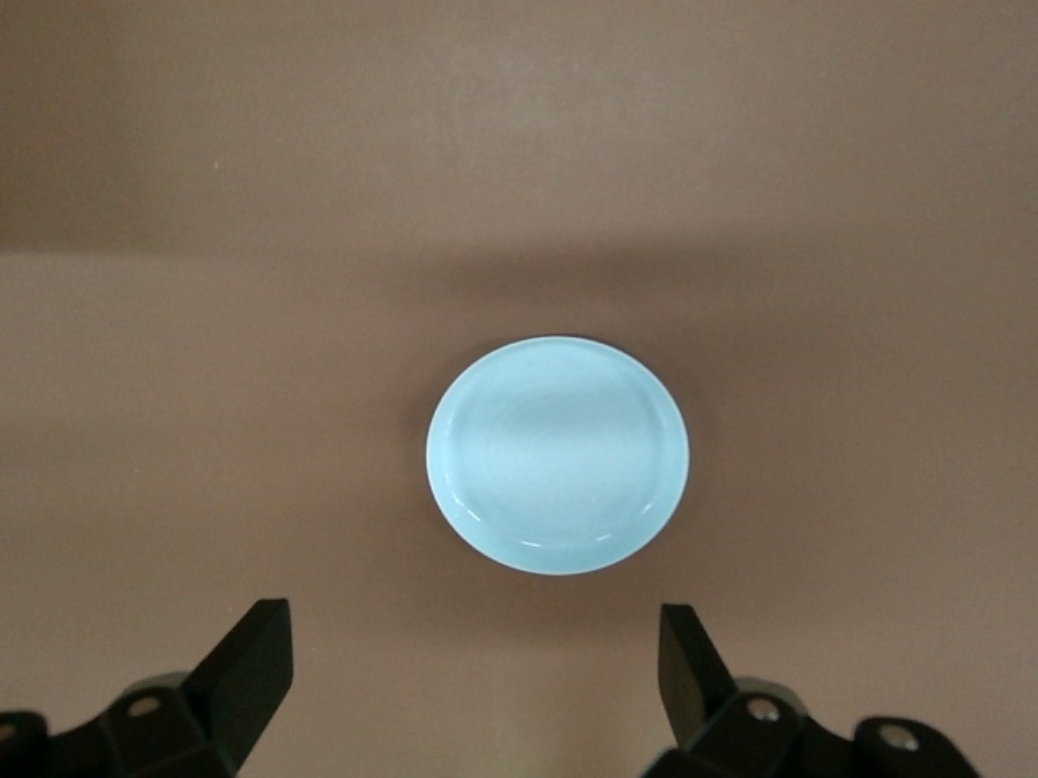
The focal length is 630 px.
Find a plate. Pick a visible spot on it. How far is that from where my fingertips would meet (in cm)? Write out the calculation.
Where the fingertips would meet: pixel (481, 619), depth ~ 16.4 cm
Plate: pixel (557, 446), depth ~ 45.9 cm
Forward = object depth - fingertip depth = 45.9 - 16.4 = 29.5 cm
Right of the fingertips ~ 3.6 cm
Down from the fingertips ~ -2.0 cm
Total distance = sqrt(forward**2 + right**2 + down**2) = sqrt(29.5**2 + 3.6**2 + (-2.0)**2) = 29.8 cm
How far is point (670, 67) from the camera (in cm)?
37.8
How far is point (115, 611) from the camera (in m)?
0.526
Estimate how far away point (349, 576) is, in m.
0.504
